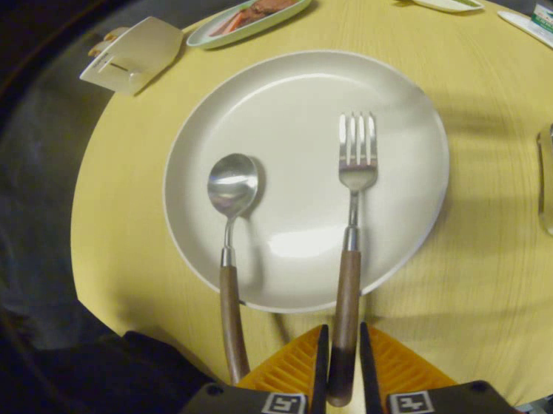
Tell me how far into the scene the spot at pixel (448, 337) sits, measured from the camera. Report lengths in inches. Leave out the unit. 4.3
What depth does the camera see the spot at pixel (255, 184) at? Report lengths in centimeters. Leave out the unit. 17.7
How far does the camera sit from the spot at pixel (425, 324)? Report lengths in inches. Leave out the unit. 4.6
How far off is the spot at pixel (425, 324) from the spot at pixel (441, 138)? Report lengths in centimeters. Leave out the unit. 13.9
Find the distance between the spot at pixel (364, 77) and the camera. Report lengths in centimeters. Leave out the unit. 16.1
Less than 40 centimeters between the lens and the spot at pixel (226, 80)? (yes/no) yes
